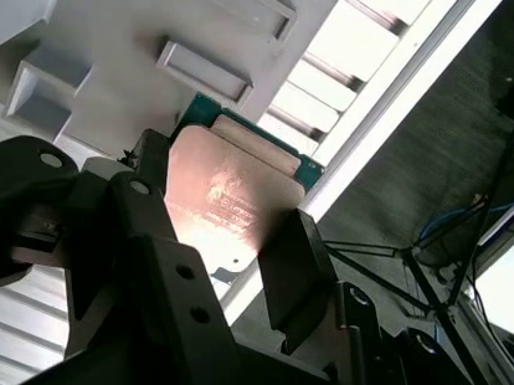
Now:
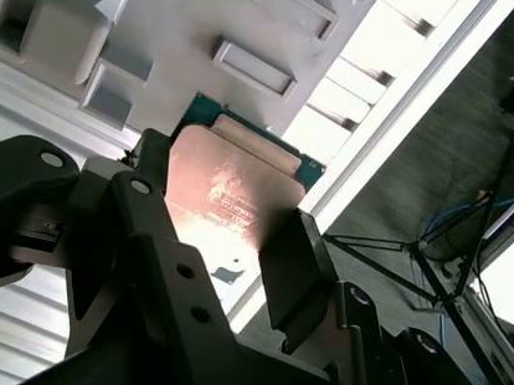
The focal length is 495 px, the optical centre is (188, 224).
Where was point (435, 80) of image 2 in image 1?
[411, 85]
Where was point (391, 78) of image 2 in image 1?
[362, 83]
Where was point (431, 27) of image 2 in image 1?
[405, 26]
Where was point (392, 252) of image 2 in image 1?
[385, 258]
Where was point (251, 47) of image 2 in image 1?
[200, 49]
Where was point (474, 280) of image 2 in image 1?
[469, 287]
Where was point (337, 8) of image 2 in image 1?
[296, 3]
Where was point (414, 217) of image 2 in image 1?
[408, 222]
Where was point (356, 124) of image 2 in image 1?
[325, 134]
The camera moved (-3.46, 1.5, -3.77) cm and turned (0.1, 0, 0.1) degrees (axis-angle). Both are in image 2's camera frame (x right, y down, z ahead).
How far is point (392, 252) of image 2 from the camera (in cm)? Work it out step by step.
In image 1: (385, 258)
Lens distortion: small
Corrected for the turn = (385, 258) rotated by (-0.1, 0, -0.1) degrees = (385, 259)
Disparity in x = 385 - 392 = -7 px, too small to triangulate
Depth ~ 135.5 cm
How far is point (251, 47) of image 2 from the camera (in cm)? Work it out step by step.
In image 1: (200, 49)
Lens distortion: small
Corrected for the turn = (200, 49) rotated by (-0.1, 0, -0.1) degrees = (200, 50)
Disparity in x = 200 - 251 = -51 px
Pixels from centre = 200 - 188 = 12 px
Depth = (focal length * move right - pixels from centre * move ahead) / disparity = (495 * (-3.46) - 12 * (-3.77)) / (-51) = (-1712.7 - (-45.24)) / (-51) = -1667.46 / (-51) = 32.7 cm
